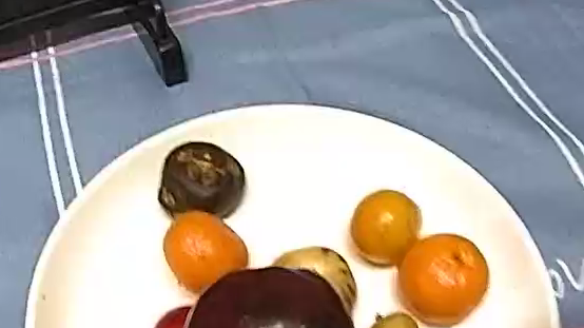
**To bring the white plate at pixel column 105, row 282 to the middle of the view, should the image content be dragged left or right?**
right

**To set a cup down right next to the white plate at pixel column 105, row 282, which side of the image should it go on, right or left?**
left

